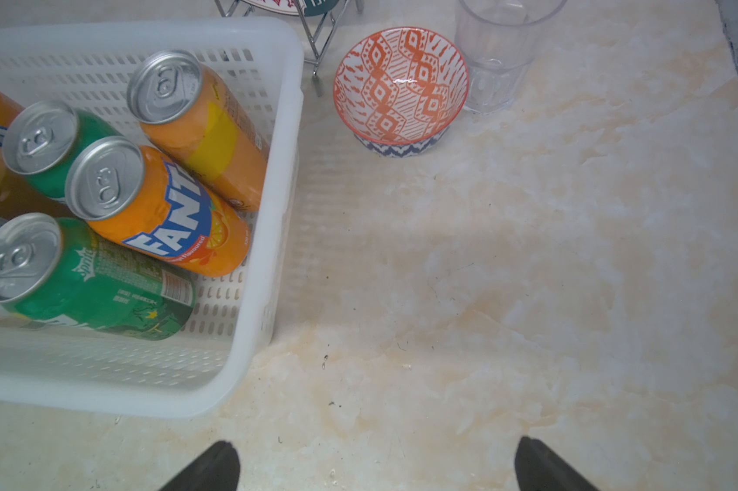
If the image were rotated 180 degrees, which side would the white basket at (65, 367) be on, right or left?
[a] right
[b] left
a
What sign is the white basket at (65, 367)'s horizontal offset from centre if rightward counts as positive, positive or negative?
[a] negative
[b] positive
a
